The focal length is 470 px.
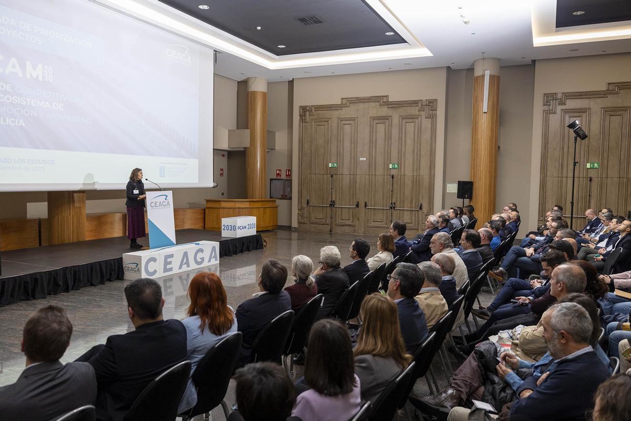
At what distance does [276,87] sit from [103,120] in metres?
7.26

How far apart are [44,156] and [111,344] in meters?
5.90

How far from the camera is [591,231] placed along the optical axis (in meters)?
8.45

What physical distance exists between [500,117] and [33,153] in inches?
402

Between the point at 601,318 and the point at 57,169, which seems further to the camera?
the point at 57,169

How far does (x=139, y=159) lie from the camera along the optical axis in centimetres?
848

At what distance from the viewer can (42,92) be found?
675 cm

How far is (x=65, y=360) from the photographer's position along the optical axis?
3807 mm

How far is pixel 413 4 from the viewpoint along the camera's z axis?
26.1ft

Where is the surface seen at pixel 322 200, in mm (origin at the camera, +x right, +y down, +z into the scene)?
(188, -294, 13477)

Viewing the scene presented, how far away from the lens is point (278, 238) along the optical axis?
1173cm

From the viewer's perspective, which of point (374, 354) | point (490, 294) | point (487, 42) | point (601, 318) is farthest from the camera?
point (487, 42)

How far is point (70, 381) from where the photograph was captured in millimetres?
1766

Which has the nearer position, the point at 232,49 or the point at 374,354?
the point at 374,354

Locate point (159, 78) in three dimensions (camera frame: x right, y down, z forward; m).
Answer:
(-2.96, -2.51, 8.93)

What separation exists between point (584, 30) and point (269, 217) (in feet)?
28.1

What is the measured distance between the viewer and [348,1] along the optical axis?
8.58m

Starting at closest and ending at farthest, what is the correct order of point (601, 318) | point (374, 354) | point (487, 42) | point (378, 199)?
1. point (374, 354)
2. point (601, 318)
3. point (487, 42)
4. point (378, 199)

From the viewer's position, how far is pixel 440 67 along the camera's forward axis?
39.4 ft

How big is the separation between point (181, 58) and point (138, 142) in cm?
219

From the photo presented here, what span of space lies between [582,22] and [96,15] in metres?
9.12

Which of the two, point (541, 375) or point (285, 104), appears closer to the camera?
point (541, 375)

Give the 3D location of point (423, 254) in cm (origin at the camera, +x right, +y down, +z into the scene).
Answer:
(141, 58, 617)
